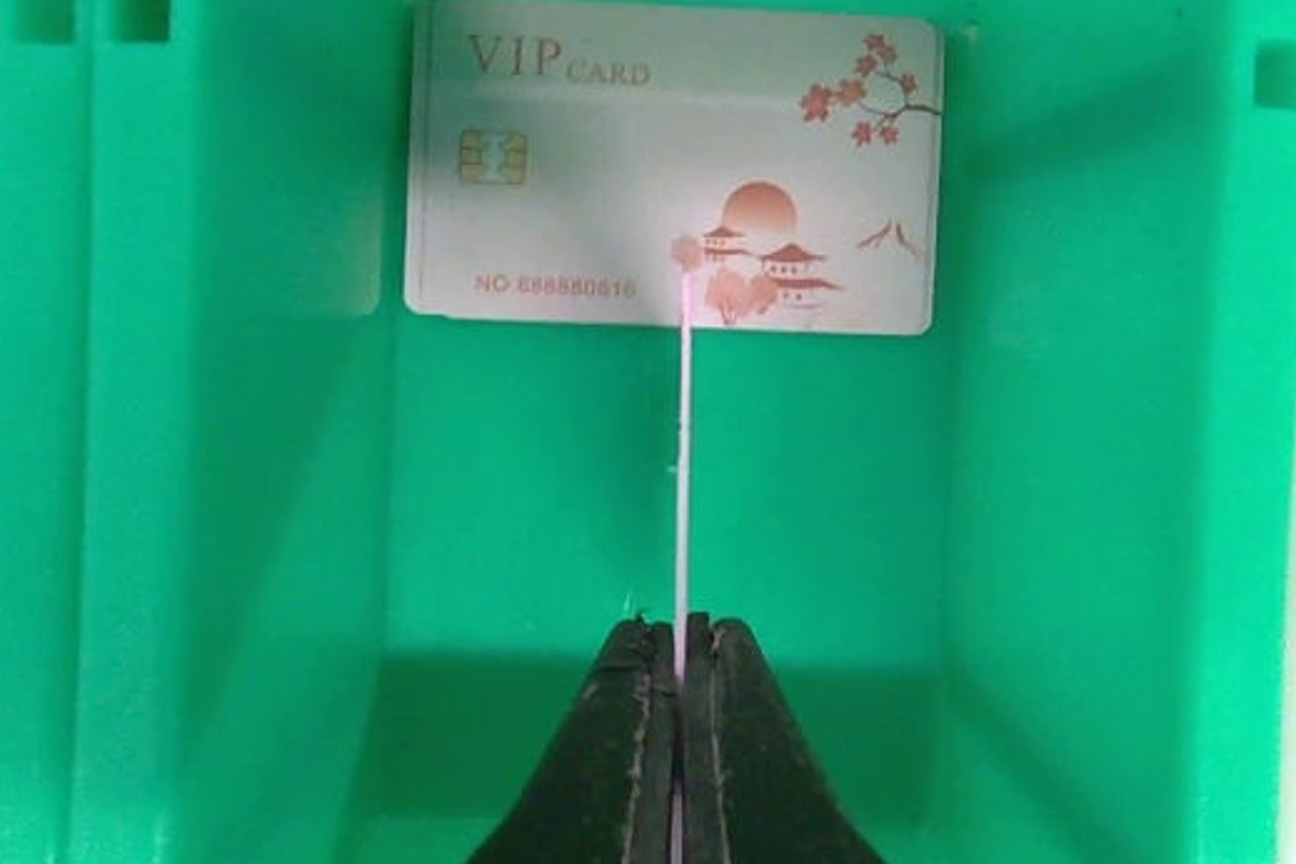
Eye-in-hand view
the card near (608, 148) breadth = 0.05 meters.
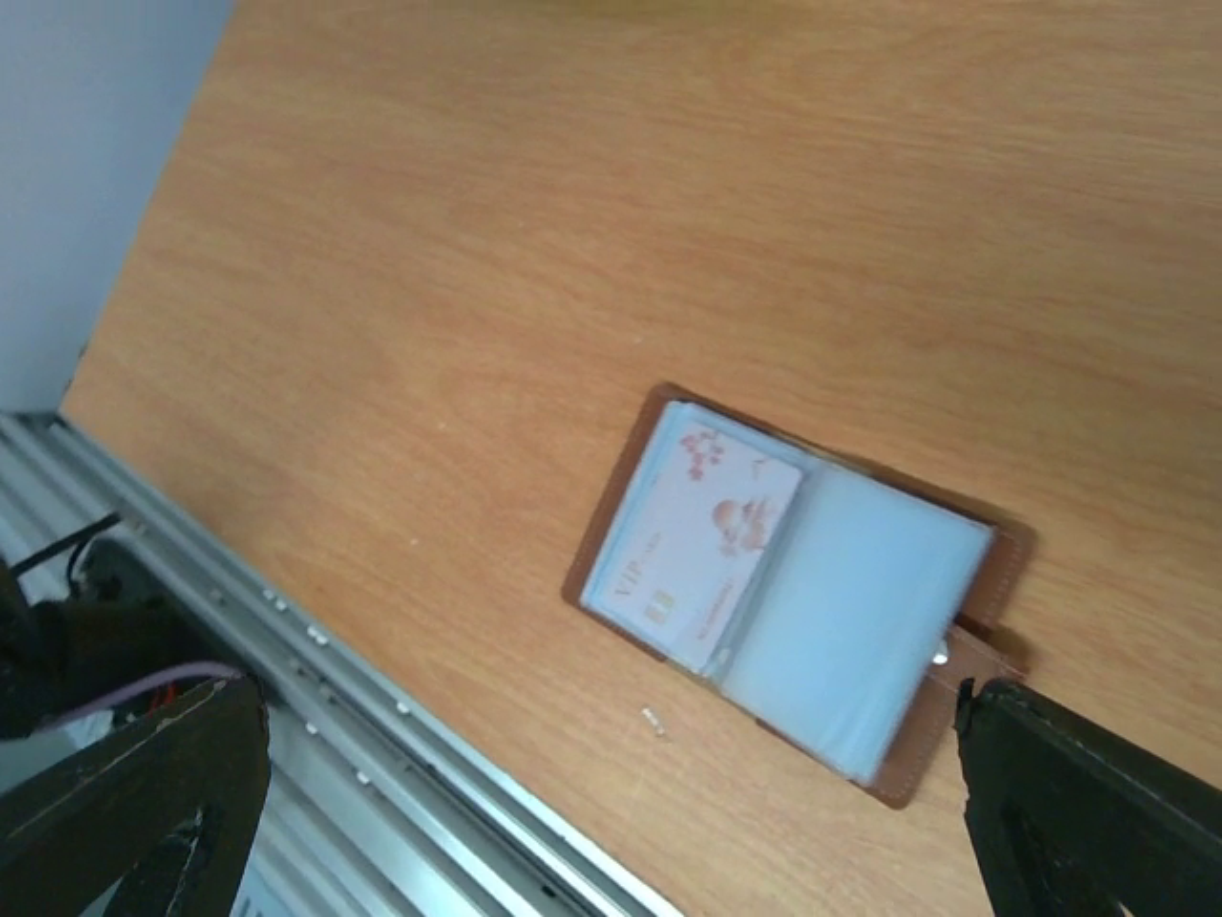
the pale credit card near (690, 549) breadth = 0.05 meters.
